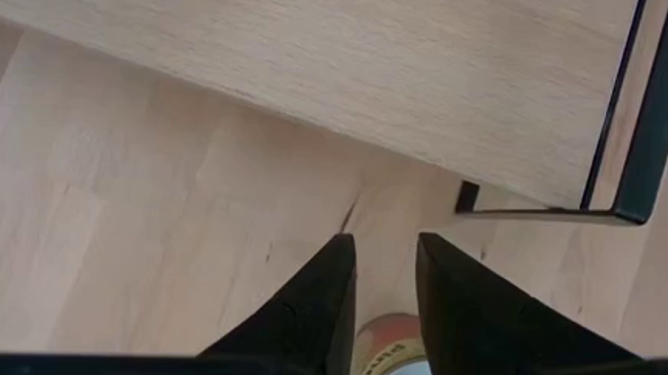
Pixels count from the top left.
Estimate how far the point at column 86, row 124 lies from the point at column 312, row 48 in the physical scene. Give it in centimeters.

20.7 cm.

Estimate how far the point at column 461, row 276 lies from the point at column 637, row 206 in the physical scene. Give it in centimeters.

9.3 cm.

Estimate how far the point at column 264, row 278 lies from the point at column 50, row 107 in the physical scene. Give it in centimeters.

17.5 cm.

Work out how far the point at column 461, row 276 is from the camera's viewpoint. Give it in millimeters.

83 mm.

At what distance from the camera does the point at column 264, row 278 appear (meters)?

0.316 m.

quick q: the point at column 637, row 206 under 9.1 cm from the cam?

No.

